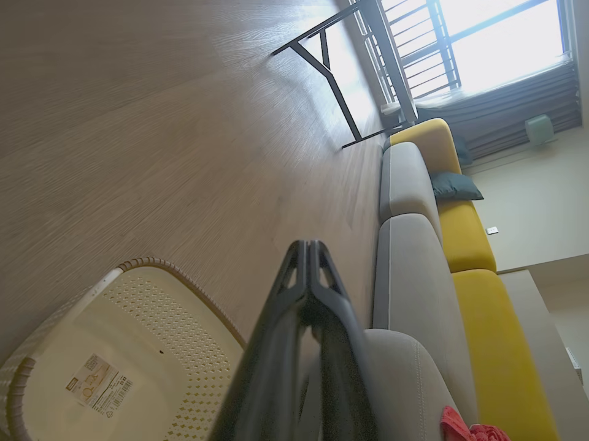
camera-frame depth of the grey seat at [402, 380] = 66 cm
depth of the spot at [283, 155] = 111 cm
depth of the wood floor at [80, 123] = 54 cm
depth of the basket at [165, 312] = 48 cm
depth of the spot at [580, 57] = 240 cm
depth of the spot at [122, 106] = 62 cm
